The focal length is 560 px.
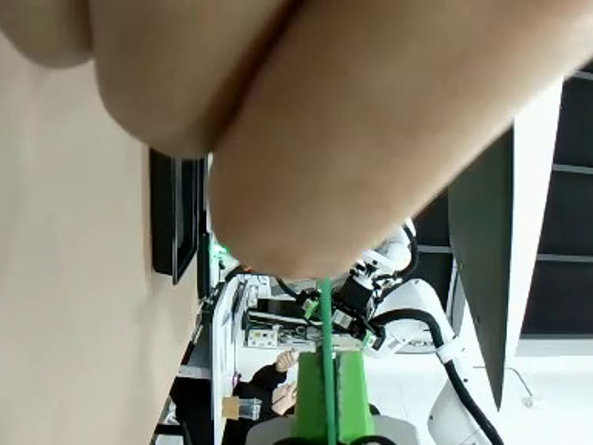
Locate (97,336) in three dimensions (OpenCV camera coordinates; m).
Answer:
(-0.176, 0.099, 0.464)

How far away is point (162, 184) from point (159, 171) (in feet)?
0.048

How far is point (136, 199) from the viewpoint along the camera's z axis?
0.567 m

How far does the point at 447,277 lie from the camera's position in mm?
4939

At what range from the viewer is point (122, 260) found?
0.535 meters

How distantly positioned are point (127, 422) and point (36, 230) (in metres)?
0.289

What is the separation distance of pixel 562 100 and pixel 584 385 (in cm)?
260.6

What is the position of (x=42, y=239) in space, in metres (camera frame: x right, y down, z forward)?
(-0.173, 0.011, 0.352)

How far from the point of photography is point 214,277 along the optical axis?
189.0cm

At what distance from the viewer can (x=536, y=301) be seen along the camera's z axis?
197.53 inches

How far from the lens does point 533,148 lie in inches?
169.83

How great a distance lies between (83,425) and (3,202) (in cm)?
22.1

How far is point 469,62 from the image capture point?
74 millimetres

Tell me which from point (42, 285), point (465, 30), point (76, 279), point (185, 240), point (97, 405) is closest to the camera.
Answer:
point (465, 30)

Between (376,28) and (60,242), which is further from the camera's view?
(60,242)

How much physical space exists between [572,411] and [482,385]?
84.9 cm

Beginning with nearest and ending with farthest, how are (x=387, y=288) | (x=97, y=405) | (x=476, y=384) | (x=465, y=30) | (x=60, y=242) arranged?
(x=465, y=30) → (x=60, y=242) → (x=97, y=405) → (x=387, y=288) → (x=476, y=384)

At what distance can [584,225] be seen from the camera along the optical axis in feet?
15.647

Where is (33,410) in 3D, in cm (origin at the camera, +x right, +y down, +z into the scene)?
(-17.9, 12.5, 33.2)

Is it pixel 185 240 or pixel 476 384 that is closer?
pixel 185 240

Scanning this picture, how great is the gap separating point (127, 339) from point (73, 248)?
17.7cm

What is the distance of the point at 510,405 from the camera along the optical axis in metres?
4.327

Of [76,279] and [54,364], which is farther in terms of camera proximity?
[76,279]
